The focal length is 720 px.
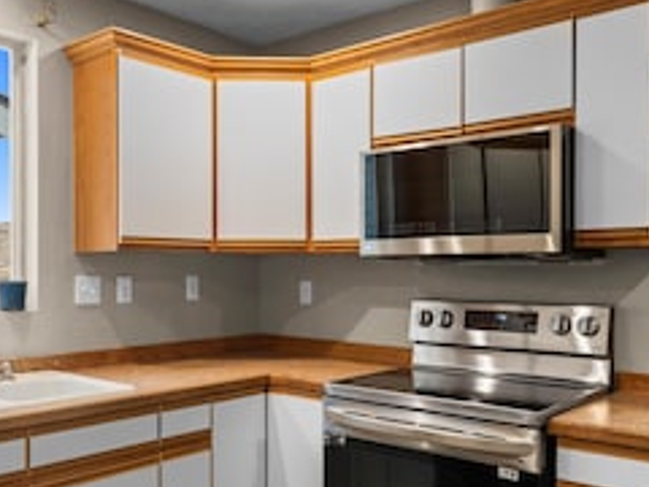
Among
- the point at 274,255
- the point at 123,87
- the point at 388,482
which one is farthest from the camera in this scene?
the point at 274,255

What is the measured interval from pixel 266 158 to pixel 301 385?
3.48 feet

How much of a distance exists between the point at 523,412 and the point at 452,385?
1.77 feet

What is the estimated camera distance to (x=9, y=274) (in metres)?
2.84

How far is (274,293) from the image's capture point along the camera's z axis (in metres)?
3.77

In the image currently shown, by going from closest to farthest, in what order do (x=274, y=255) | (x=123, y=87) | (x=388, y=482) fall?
(x=388, y=482), (x=123, y=87), (x=274, y=255)

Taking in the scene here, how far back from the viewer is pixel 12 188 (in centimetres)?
286

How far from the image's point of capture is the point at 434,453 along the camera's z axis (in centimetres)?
227

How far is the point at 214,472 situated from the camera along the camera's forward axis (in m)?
2.63

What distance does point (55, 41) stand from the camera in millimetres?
2939

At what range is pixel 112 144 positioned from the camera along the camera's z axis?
9.33ft

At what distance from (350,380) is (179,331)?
1.08 metres

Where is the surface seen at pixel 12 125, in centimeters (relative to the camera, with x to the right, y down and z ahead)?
(-127, -47, 287)

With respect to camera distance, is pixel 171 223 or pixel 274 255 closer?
pixel 171 223

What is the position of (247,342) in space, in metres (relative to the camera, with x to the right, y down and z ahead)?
(-0.41, 0.53, 3.72)

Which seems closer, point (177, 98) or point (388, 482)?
point (388, 482)

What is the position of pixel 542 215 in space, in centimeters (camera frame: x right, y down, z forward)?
(72, -9, 243)

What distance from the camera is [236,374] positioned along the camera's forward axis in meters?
2.80

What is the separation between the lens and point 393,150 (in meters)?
2.81

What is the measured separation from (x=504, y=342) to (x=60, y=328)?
1.80 m

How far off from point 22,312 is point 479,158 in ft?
6.02

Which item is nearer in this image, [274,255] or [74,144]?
[74,144]

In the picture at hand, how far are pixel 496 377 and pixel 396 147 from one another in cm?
99
